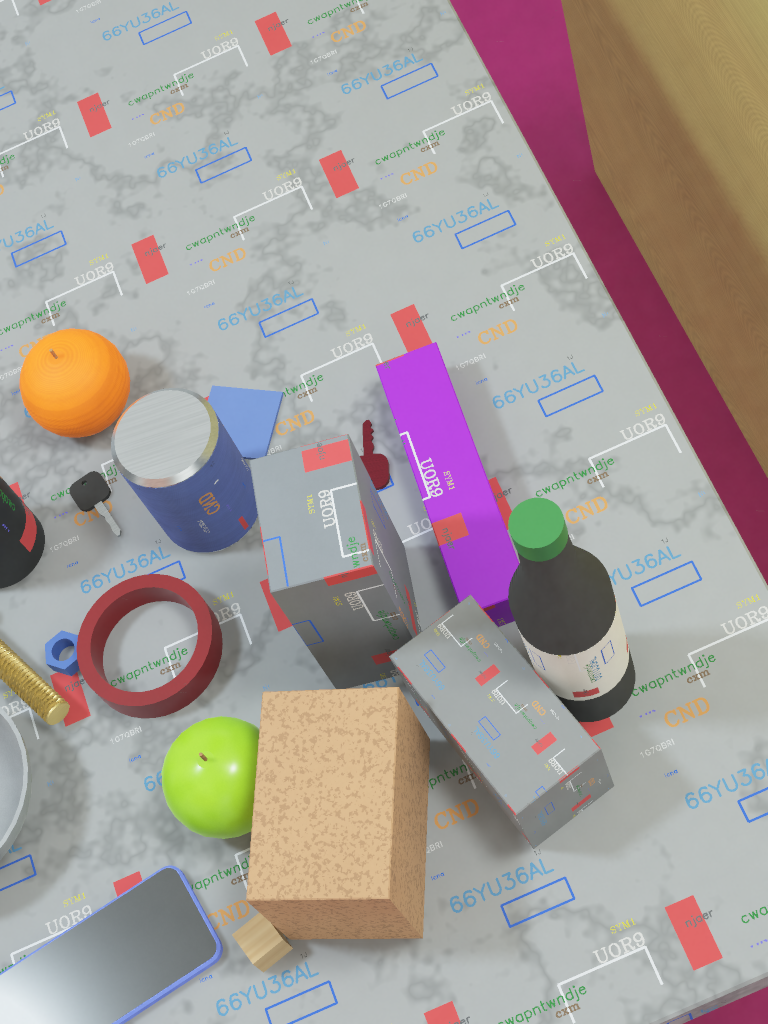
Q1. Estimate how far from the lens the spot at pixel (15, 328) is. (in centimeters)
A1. Around 141.0cm.

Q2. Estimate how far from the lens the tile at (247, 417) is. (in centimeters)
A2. Around 132.5cm.

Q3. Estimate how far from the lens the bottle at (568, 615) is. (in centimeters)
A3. Around 103.6cm.

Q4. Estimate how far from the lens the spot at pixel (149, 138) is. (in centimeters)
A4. Around 146.4cm.

